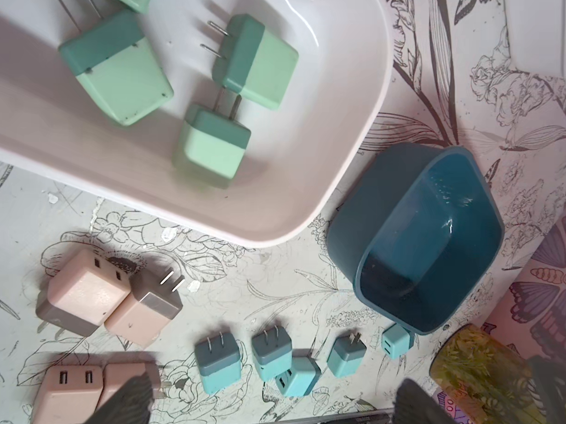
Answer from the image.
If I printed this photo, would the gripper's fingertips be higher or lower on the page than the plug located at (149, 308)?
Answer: Lower
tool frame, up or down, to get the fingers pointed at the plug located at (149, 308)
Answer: Down
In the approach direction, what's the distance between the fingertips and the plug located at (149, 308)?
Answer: Around 121 mm
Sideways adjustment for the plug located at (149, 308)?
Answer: Left by 95 mm
